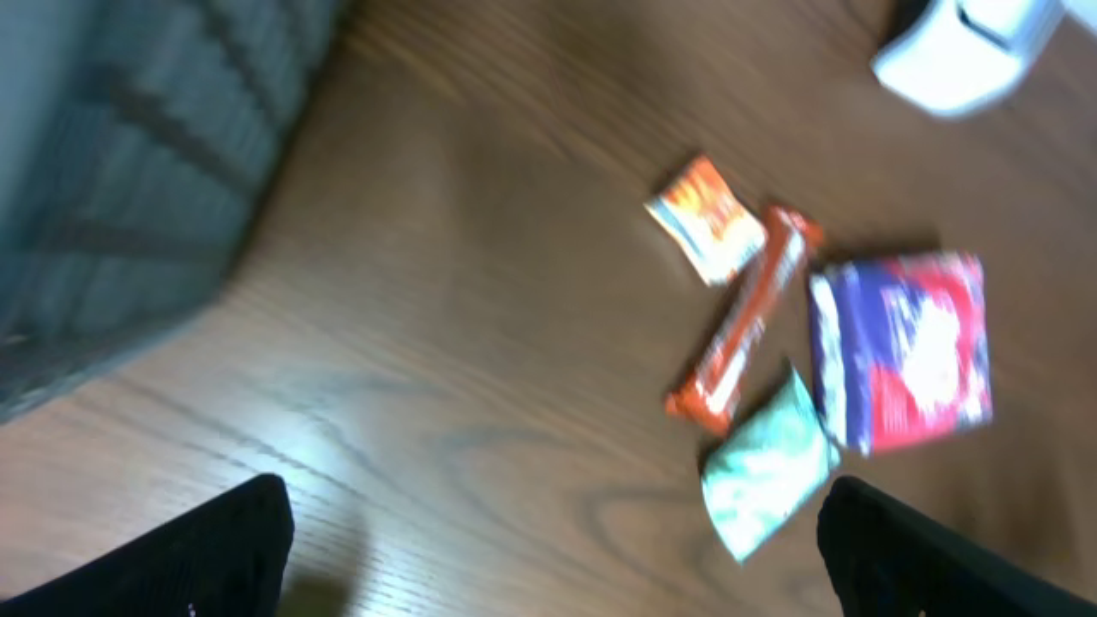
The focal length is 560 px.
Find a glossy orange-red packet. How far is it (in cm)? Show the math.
Location: (703, 401)
Edges: (694, 420), (798, 213)
Span in pixels = √((798 − 694)² + (420 − 213)²) = 232 px
Physical span ≈ 17.5 cm
Depth = focal length × physical span / span in pixels = 560 × 17.5 / 232 = 42.2 cm
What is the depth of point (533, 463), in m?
0.388
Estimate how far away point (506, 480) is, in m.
0.383
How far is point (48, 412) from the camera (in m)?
0.315
